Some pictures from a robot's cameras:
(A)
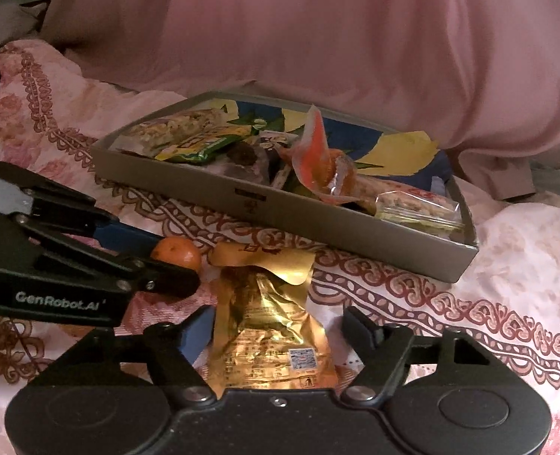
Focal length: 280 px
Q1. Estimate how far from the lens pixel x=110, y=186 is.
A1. ~24.8 centimetres.

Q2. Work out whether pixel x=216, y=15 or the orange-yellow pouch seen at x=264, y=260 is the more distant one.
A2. Pixel x=216, y=15.

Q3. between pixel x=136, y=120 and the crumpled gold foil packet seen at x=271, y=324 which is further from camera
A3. Pixel x=136, y=120.

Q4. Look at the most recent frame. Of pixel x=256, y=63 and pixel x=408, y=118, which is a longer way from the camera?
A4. Pixel x=256, y=63.

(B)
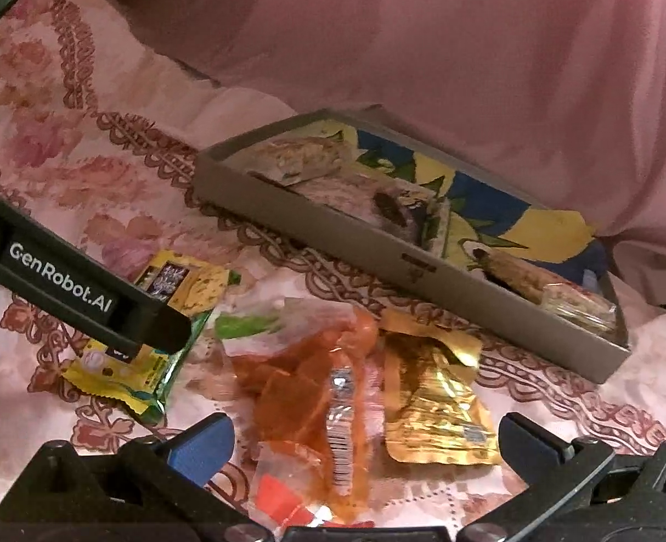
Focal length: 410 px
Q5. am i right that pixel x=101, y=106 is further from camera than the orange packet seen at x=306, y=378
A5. Yes.

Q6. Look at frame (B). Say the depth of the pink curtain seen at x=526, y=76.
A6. ~47.0 centimetres.

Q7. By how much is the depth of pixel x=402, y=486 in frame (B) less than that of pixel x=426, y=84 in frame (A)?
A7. 16.6 centimetres.

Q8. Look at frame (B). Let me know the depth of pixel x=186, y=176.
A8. ~34.0 centimetres.

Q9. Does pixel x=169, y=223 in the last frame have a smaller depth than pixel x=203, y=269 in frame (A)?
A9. No.

